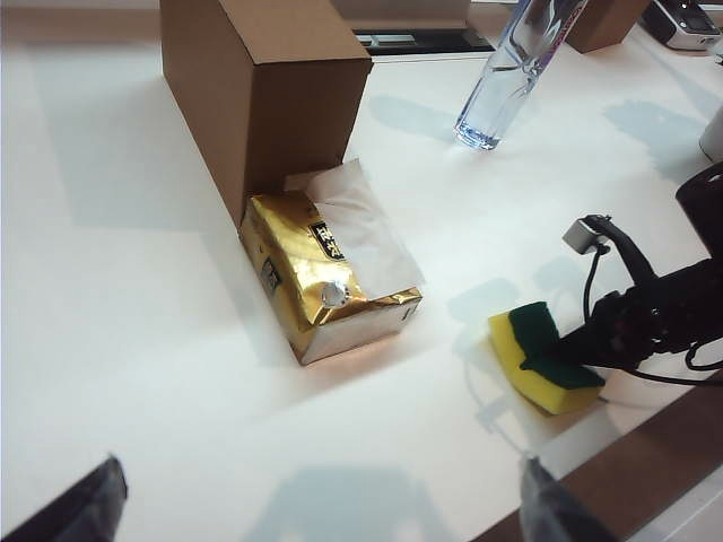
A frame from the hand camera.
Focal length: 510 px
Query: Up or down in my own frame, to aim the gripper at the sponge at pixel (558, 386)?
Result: In the gripper frame, pointing straight at the sponge at pixel (558, 386) requires the gripper to move down.
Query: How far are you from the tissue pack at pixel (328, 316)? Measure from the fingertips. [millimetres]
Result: 278 mm away.
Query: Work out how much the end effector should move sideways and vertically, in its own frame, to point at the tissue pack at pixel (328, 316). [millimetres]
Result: To line the gripper up with the tissue pack at pixel (328, 316) in its own frame, it should move 24 mm to the left and 129 mm down.
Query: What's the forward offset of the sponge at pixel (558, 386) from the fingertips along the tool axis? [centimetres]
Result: 26.9 cm more.
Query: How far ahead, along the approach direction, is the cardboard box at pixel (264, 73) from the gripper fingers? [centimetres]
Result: That'd be 29.6 cm.
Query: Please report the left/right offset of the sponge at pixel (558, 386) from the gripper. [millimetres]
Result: 164 mm to the right.
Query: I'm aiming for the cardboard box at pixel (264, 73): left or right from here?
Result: Left, I think.
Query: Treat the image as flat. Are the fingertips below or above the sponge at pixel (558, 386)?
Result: The fingertips appear below the sponge at pixel (558, 386) in the image.
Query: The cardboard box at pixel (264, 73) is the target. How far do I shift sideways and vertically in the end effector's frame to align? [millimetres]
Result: It's 64 mm to the left and 29 mm up in the gripper's frame.
